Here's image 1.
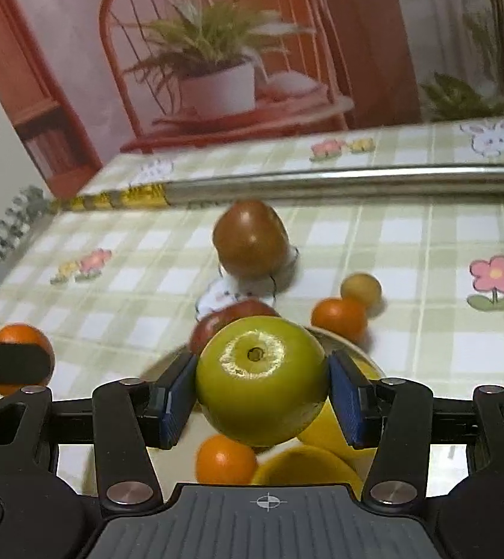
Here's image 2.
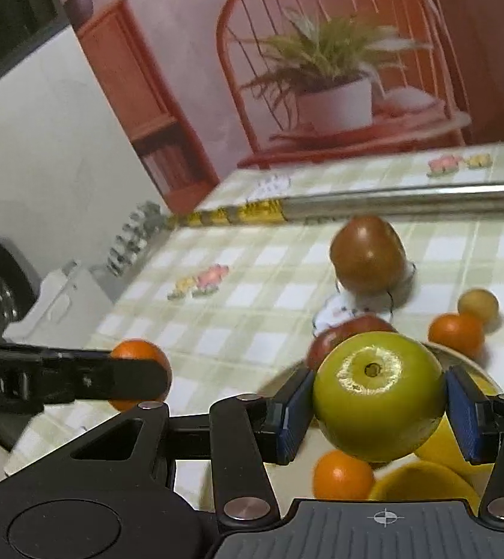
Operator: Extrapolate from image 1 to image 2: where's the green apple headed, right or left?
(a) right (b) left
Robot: a
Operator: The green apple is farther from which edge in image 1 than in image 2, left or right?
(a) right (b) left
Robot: a
